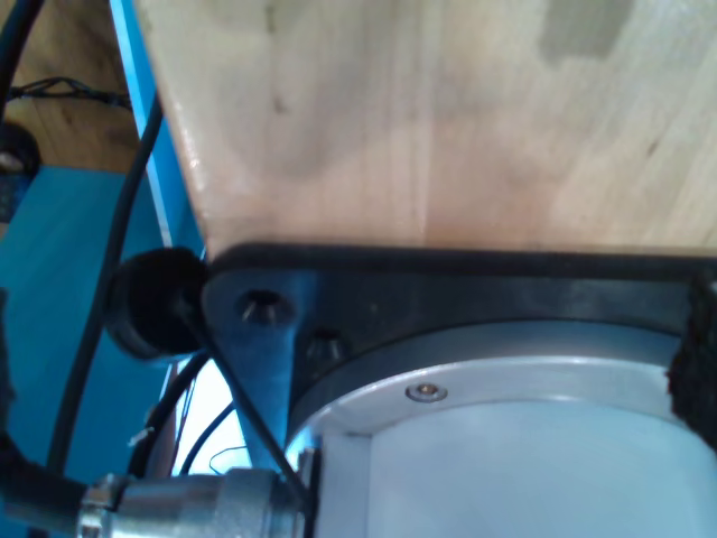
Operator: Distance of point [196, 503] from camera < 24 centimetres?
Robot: Yes.
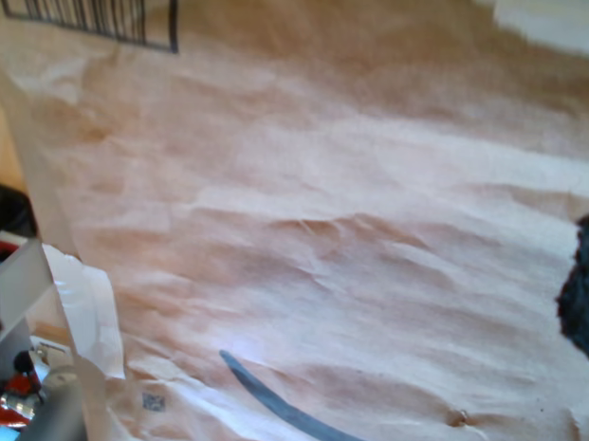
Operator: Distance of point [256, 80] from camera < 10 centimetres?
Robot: No.
